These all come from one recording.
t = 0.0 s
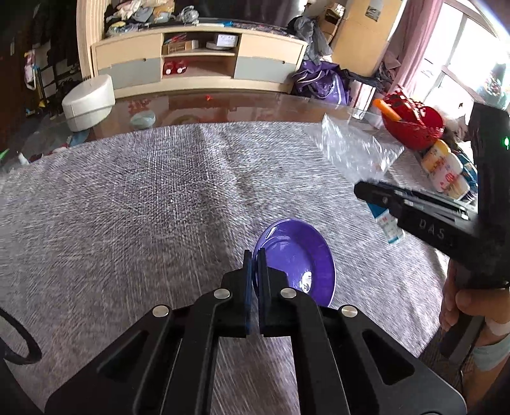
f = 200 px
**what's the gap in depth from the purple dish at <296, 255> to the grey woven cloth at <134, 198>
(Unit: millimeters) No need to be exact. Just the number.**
27

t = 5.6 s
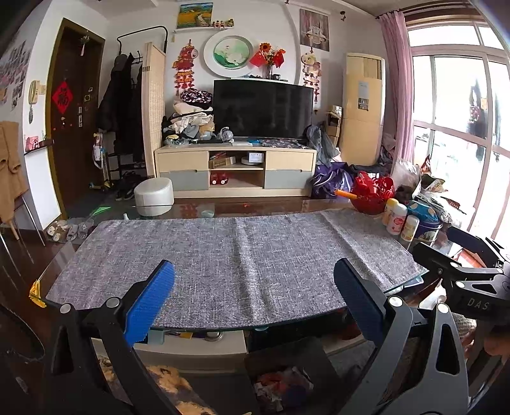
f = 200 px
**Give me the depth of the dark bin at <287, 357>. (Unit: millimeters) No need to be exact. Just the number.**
351

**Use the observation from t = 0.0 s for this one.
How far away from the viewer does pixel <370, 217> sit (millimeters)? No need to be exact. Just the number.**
225

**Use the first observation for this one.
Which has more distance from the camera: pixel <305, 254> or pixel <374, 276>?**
pixel <374, 276>

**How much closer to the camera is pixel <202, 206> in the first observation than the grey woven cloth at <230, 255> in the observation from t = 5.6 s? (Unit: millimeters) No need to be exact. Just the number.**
286

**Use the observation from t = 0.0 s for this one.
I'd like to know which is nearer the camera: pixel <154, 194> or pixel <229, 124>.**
pixel <154, 194>

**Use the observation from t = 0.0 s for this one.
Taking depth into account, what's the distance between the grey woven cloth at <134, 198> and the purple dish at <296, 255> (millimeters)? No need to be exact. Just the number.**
164

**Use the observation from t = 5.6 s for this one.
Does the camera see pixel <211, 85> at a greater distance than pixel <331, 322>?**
yes

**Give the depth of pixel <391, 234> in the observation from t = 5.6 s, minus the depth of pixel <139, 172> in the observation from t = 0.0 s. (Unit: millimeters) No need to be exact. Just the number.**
375

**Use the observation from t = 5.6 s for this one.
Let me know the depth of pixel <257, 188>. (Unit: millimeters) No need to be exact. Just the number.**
1815

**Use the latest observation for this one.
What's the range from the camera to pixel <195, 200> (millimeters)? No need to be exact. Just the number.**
1725

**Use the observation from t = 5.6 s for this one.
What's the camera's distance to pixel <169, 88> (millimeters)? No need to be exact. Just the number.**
1726

